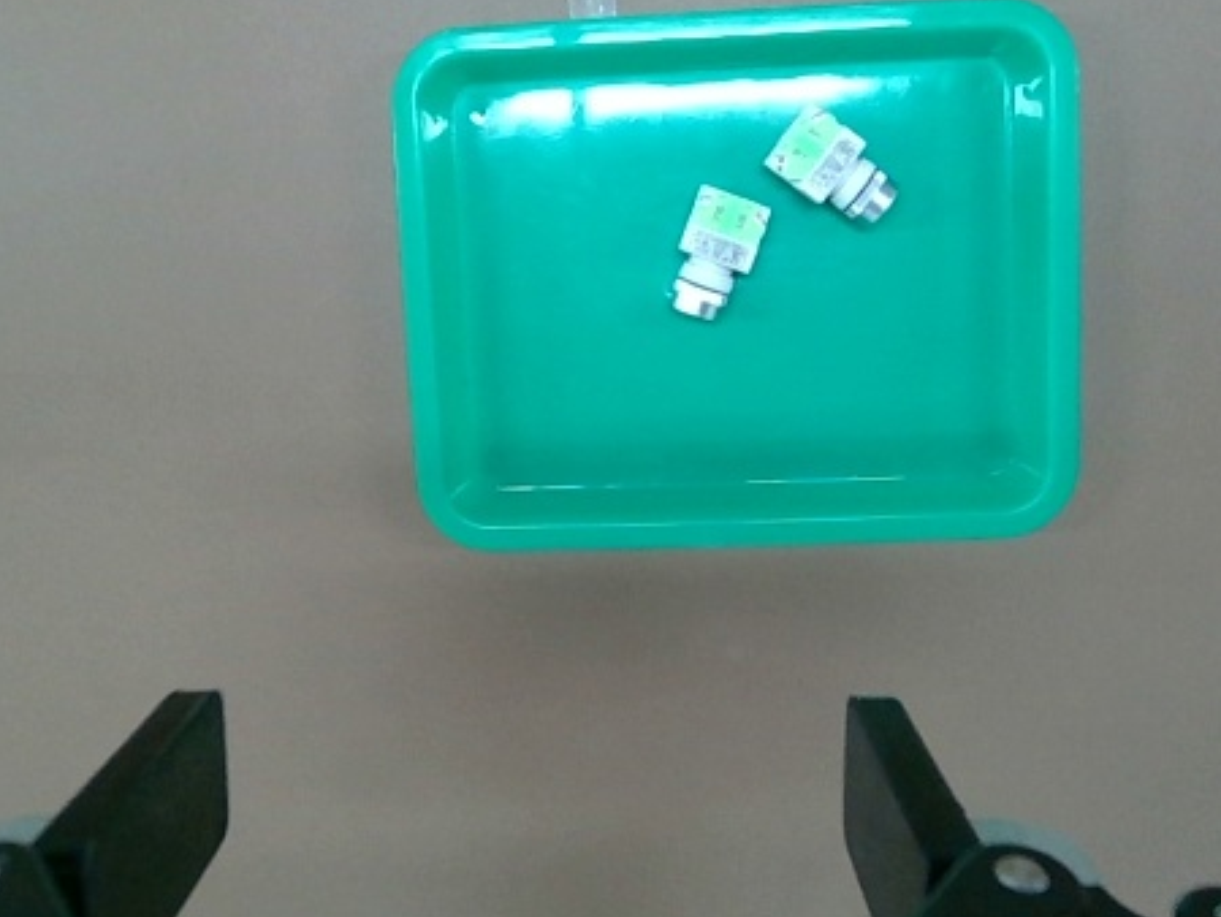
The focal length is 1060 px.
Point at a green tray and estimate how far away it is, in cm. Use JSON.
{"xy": [883, 383], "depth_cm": 55.2}
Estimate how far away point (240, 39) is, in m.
0.550
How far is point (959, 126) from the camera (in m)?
0.532
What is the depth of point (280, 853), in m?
0.618
